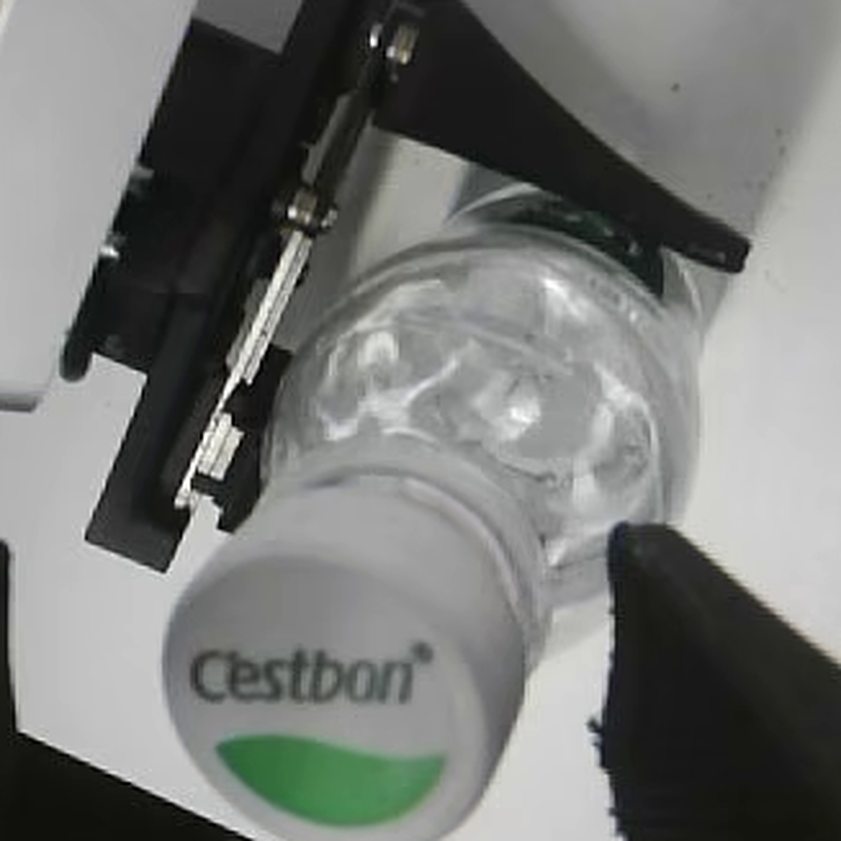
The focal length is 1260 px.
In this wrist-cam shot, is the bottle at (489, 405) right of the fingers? Yes.
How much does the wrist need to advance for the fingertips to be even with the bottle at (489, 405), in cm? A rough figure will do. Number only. 3
